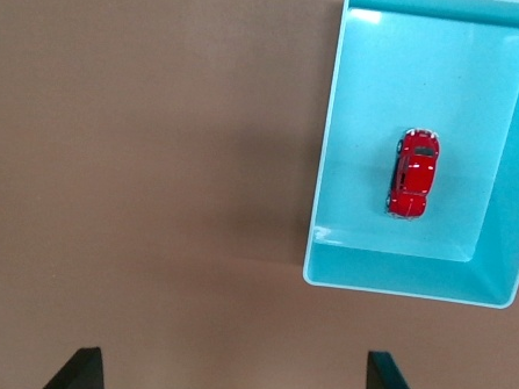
Prompt: Which is the shorter object by length in real life, the blue box at pixel 483,70 or the toy?
Options: the blue box | the toy
Response: the toy

Prompt: How must the toy at pixel 413,173 translate in the camera frame (left/right, up/down, forward/back) to arrive where the blue box at pixel 483,70 is?
Options: right: 84 mm, down: 123 mm and forward: 1 mm | left: 84 mm, up: 123 mm and forward: 1 mm | right: 84 mm, up: 123 mm and forward: 1 mm | left: 84 mm, down: 123 mm and forward: 1 mm
Response: right: 84 mm, up: 123 mm and forward: 1 mm

